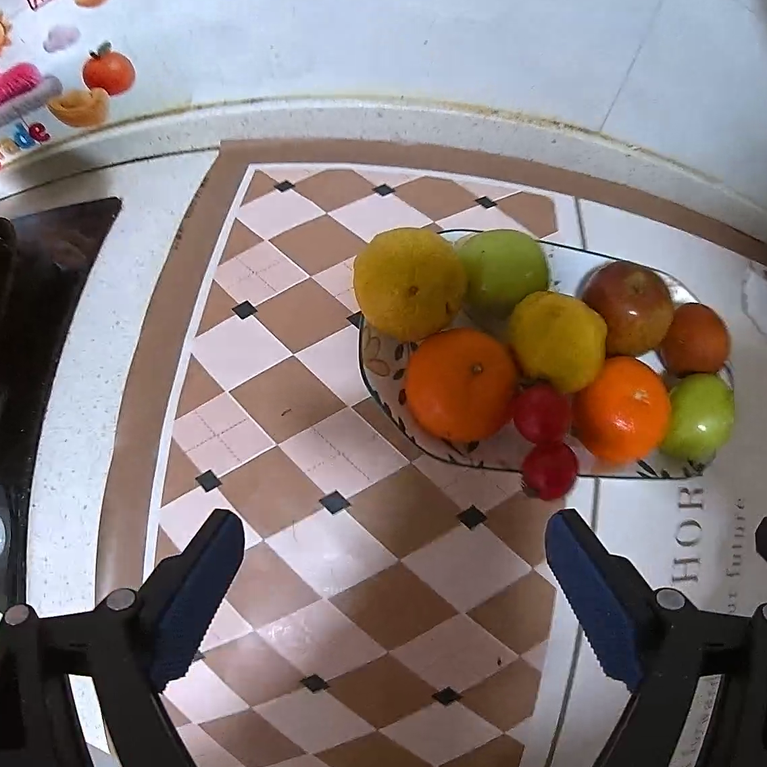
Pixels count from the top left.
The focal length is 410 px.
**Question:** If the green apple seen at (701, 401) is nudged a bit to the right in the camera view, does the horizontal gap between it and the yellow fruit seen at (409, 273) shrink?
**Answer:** no

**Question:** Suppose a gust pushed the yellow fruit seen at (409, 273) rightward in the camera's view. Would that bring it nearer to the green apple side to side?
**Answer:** yes

